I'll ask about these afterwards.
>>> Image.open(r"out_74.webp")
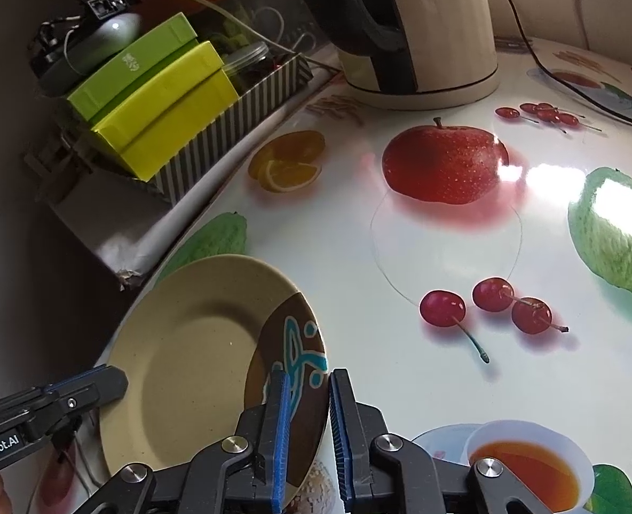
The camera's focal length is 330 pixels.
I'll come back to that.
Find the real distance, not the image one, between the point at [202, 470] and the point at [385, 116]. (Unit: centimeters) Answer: Approx. 25.4 centimeters.
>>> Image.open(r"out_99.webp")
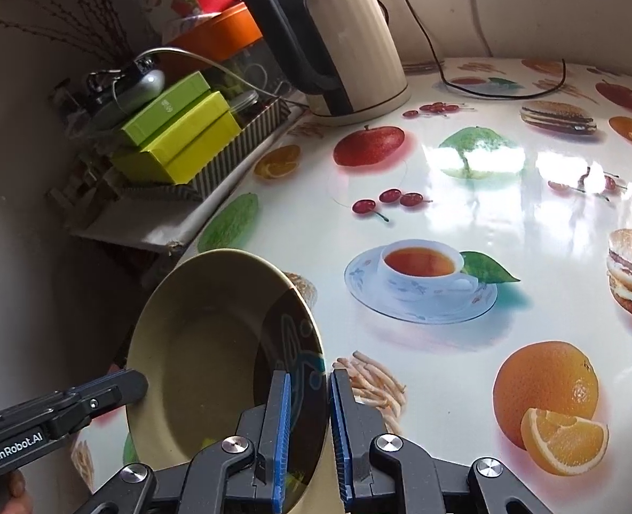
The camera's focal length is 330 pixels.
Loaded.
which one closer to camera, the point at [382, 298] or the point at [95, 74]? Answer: The point at [382, 298].
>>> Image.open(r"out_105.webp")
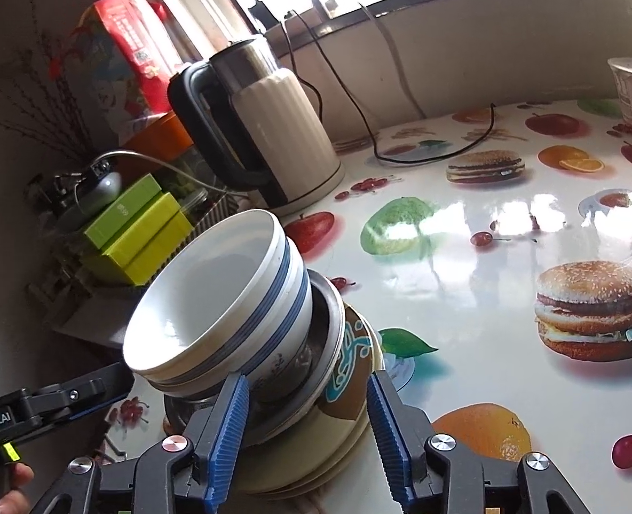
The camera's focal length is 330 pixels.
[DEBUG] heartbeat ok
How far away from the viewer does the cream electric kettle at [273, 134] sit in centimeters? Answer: Approx. 38.4 centimeters.
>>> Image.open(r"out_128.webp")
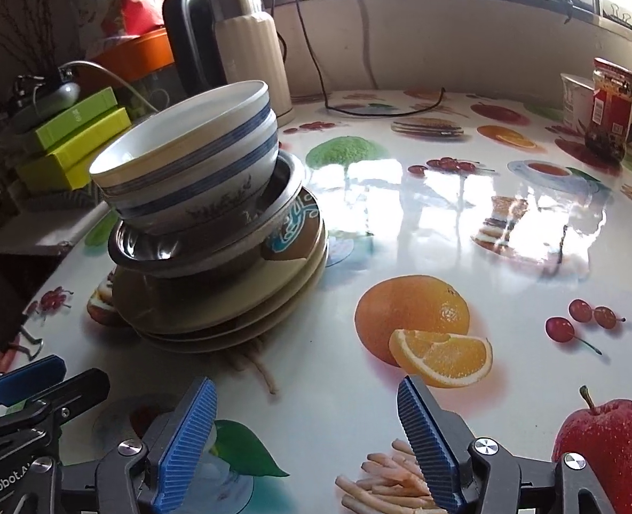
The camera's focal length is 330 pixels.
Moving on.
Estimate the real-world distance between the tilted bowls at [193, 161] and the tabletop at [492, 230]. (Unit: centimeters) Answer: Approx. 20.2 centimeters.
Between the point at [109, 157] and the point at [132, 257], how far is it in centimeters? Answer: Approx. 6.7 centimeters.
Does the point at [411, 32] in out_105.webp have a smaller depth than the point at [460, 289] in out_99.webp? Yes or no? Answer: No.
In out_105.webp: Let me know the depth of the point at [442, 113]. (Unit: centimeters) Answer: Approx. 50.6 centimeters.
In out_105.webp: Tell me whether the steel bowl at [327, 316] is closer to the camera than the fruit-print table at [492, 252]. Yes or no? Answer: Yes.
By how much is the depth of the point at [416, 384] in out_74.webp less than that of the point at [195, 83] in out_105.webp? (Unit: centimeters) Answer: 18.4 centimeters.
